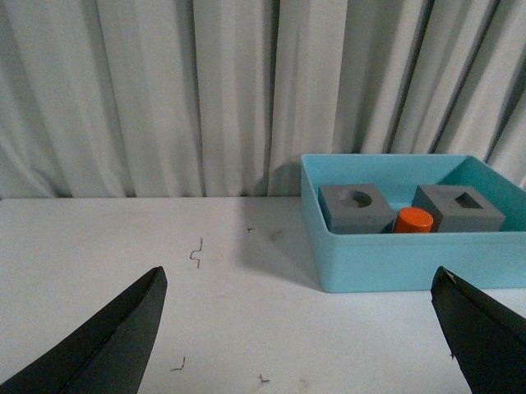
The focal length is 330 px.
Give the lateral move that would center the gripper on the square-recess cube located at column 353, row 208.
About 11.8 cm to the right, I think.
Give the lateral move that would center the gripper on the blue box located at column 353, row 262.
About 10.3 cm to the right, I think.
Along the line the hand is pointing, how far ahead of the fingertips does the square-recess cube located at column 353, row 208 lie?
31.4 cm in the pointing direction.
